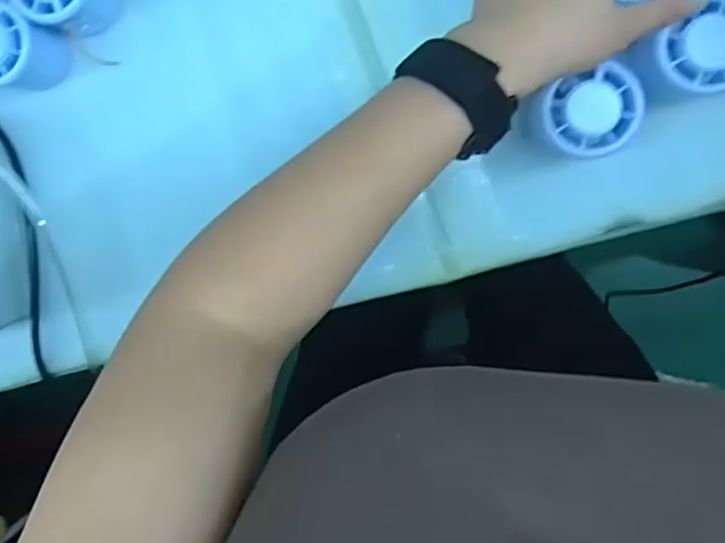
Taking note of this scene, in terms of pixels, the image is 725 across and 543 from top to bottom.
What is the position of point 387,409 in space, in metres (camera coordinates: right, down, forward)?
(0.007, 0.045, 0.210)

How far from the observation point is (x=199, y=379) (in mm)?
219

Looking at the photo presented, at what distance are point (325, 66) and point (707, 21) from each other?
23.0 cm

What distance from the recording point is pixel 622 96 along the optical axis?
367mm

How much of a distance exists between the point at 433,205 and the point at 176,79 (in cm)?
20.3

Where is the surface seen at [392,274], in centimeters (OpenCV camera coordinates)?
(2.0, 0.1, 44.7)

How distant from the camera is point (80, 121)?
1.397 ft

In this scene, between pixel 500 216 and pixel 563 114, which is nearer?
pixel 563 114

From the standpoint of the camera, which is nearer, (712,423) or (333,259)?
(712,423)

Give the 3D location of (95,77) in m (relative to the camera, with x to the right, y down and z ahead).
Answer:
(-0.193, -0.140, 0.421)

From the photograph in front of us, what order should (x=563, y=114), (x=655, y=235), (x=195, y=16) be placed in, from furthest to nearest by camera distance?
(x=655, y=235)
(x=195, y=16)
(x=563, y=114)

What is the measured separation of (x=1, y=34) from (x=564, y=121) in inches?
14.23

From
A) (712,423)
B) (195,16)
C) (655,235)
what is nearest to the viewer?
(712,423)

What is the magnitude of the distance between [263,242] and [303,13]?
230 millimetres

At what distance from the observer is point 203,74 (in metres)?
0.423

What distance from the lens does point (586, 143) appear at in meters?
0.373

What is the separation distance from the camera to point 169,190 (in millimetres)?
437

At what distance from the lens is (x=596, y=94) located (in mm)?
367

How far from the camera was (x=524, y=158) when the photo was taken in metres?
0.429

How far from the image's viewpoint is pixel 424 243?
44.5 cm

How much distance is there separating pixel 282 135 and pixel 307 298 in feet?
0.655

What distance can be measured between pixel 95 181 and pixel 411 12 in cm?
25.6

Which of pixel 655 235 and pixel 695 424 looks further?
pixel 655 235
